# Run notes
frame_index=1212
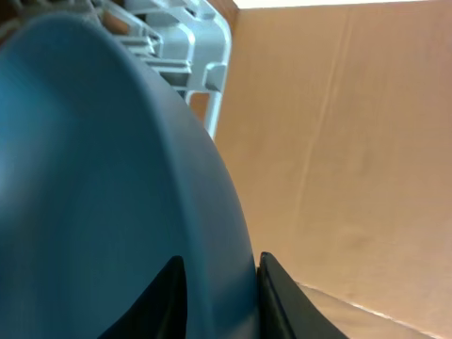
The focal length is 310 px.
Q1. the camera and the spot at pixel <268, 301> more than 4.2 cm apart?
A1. Yes.

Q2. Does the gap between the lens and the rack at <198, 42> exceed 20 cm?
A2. Yes.

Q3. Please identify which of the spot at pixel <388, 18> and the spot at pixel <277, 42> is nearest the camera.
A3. The spot at pixel <388, 18>.

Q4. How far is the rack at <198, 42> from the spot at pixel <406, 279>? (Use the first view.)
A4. ~38.3 cm.

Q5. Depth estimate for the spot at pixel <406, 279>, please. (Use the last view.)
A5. ~39.1 cm.

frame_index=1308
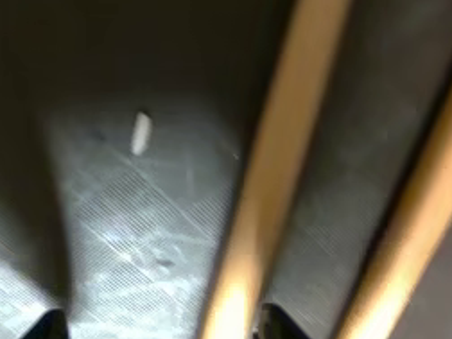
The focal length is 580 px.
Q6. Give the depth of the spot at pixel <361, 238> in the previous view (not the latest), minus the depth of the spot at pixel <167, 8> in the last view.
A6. 33.5 cm.

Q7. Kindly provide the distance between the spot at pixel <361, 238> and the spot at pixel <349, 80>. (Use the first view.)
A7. ~21.8 cm.

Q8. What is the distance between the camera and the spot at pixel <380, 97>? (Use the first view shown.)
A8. ~41.2 cm.

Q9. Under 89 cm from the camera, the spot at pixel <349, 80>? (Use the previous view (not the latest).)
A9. Yes.

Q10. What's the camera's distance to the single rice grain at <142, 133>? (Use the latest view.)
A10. ~8.8 cm.

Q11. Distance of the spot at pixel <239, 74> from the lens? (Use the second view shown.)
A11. ~8.6 cm.

